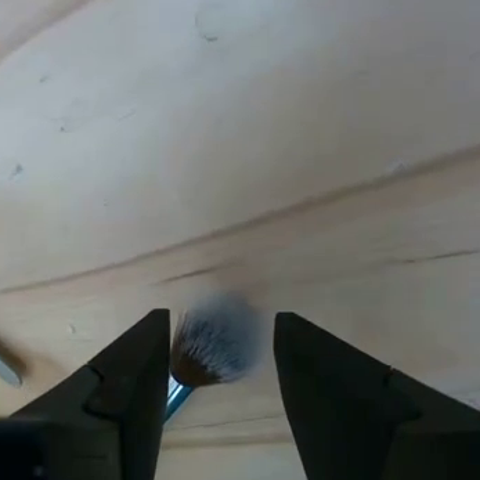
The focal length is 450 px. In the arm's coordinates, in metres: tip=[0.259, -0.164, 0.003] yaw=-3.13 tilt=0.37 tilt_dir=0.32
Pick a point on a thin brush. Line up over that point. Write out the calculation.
Thin brush: at (216, 334)
Going straight down, the gripper lands at: (239, 298)
Offset right in the image ≈ -0.005 m
Offset up in the image ≈ -0.010 m
Image right, in the arm's axes = (cos(yaw), sin(yaw)) = (cos(-3.13), sin(-3.13)) = (-1.000, -0.012)
Image up, in the arm's axes = (-sin(yaw), cos(yaw)) = (0.012, -1.000)
Move = offset right × image right + offset up × image up = -0.005 × (-1.000, -0.012) + (-0.010) × (0.012, -1.000) = (0.005, 0.010) m
Goal = tip + move = (0.259, -0.164) + (0.005, 0.010) = (0.264, -0.154) m
Distance to move = √(0.005² + 0.010²) = 0.011 m
Lined up to begin with (within 0.02 m)? 0.011 < 0.02, so yes
